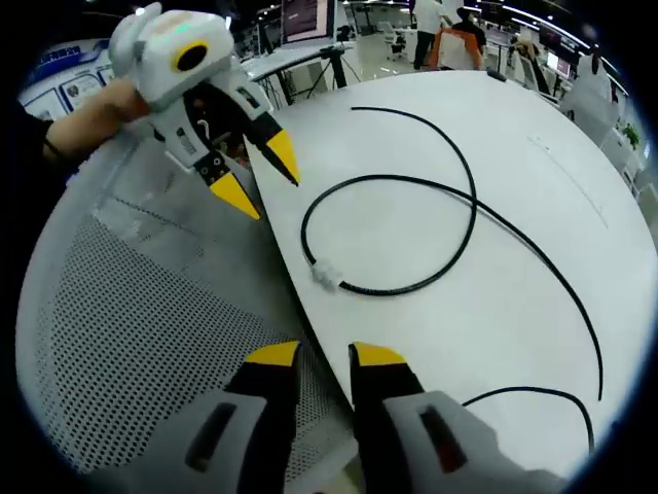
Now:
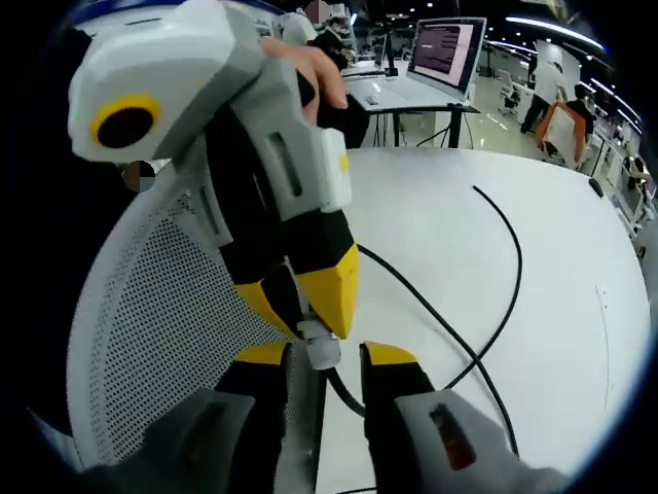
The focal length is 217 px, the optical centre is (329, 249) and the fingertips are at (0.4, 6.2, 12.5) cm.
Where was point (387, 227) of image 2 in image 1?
[309, 164]
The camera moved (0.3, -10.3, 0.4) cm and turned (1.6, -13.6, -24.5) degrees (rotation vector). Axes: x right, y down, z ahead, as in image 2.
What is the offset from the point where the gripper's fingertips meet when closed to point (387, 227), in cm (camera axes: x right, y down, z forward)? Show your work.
In image 1: (309, 164)
Lens distortion: too large to triangulate
Depth ~ 34.4 cm
Right of the camera ~ 9.4 cm
Down from the camera ~ -3.5 cm
Offset = (right, down, depth) - fingertips = (9.4, -3.5, 34.4) - (0.4, 6.2, 12.5) = (9.0, -9.7, 21.9) cm
Would the fingertips close on that exact spot? no
